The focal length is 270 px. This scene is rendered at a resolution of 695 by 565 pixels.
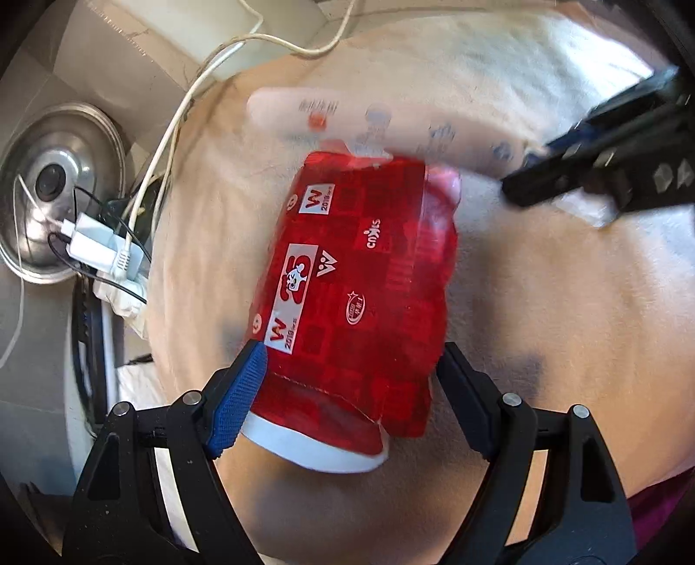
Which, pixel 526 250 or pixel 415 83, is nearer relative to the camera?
pixel 526 250

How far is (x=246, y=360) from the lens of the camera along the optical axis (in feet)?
0.313

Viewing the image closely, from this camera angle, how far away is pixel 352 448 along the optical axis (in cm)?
9.5

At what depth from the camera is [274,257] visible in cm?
13.4

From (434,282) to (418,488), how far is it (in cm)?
10.5

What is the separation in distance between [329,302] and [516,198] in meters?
0.105

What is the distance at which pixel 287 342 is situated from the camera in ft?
0.375

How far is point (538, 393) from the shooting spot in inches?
3.78

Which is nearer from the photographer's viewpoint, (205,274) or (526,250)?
(526,250)

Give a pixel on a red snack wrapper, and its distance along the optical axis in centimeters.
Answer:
(361, 283), 11.3 centimeters

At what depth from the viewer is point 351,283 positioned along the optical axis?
114mm

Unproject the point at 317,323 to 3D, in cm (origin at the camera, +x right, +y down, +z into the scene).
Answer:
(-1.3, 2.0, 11.3)

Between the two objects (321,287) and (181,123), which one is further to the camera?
(181,123)

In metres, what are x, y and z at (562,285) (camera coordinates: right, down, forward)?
(0.111, 0.005, 0.106)

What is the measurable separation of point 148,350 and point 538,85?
43.8 centimetres

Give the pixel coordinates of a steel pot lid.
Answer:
[48,191]

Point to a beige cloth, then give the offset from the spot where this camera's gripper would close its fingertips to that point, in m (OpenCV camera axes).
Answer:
(543,326), offset (0.097, -0.009, -0.025)

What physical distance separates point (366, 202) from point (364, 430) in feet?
0.337

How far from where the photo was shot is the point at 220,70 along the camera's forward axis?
0.212 m

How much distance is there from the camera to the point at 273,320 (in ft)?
0.394
